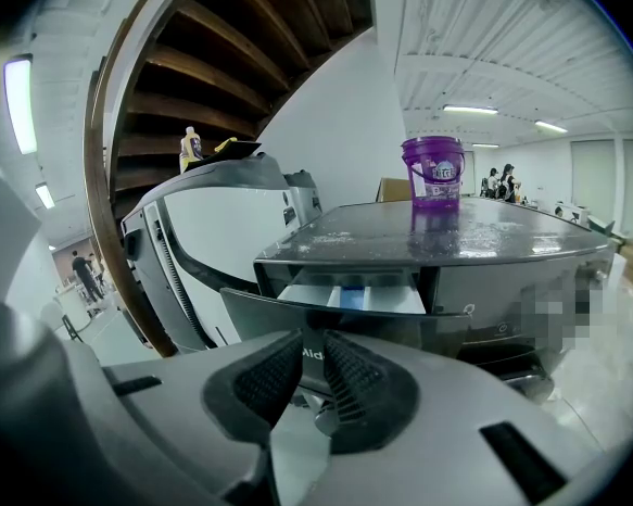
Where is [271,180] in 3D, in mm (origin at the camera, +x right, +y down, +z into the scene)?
(-149, -244, 515)

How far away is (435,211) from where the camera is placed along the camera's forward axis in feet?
1.048

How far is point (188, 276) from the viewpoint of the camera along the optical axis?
0.409 m

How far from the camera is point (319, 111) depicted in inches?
49.78

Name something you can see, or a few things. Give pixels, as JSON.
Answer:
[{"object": "drawer", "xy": [354, 299]}]

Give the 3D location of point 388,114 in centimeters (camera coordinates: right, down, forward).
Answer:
(66.5, -128.0, 117.9)

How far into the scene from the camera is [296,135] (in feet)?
4.550

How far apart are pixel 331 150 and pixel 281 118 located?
62.8cm

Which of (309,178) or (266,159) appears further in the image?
(309,178)

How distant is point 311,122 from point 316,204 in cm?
84.3

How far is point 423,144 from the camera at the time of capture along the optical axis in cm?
31.6

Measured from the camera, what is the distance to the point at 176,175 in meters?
1.096

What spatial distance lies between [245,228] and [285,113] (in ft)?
5.302

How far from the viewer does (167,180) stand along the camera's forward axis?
380mm

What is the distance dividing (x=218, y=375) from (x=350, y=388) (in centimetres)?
7.7

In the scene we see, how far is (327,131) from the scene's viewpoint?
4.344 ft

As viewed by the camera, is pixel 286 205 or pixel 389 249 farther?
pixel 286 205

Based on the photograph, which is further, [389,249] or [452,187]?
[452,187]
